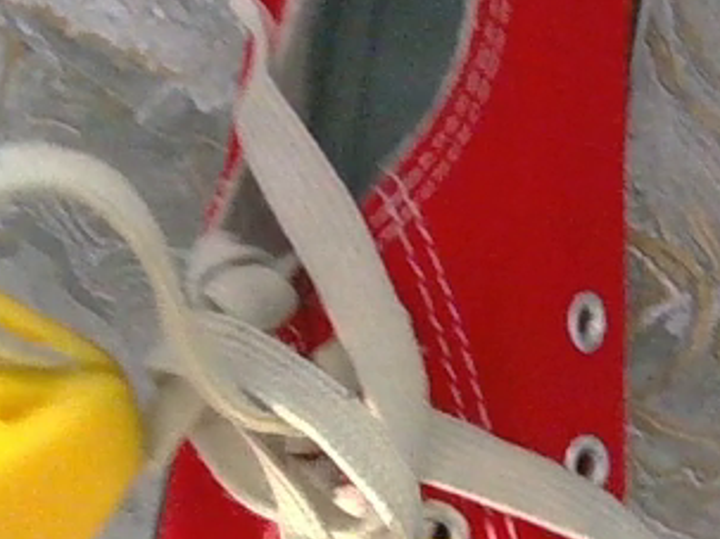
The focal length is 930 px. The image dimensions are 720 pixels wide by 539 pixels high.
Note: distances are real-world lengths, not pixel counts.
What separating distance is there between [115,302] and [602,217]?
0.369ft

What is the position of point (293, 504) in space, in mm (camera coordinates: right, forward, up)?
(-8, 115, -29)

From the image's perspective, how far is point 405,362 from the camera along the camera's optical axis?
11.2 centimetres

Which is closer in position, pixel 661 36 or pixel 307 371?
pixel 307 371

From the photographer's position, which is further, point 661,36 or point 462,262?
point 661,36

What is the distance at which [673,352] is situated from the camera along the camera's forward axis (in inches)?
6.46

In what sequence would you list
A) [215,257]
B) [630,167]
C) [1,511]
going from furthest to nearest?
[630,167]
[215,257]
[1,511]

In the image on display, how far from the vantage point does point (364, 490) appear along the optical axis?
107 mm

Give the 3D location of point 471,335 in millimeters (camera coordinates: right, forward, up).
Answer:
(15, 122, -9)

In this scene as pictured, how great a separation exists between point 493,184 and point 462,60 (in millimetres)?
17

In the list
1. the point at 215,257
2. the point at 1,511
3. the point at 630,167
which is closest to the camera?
the point at 1,511

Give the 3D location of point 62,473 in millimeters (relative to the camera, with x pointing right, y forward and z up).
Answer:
(-32, 102, -22)

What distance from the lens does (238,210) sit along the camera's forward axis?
11.9cm

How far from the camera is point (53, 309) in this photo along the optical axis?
0.210 meters

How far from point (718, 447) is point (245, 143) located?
0.100 metres

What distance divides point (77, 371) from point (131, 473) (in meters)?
0.016

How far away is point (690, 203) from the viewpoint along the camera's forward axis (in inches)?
6.52

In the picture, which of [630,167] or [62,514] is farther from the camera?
[630,167]

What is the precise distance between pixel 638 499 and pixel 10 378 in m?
0.110

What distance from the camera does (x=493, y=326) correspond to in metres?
0.124

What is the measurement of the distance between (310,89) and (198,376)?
0.150 feet

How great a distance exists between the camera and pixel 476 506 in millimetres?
119

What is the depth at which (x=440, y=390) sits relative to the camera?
0.119 metres
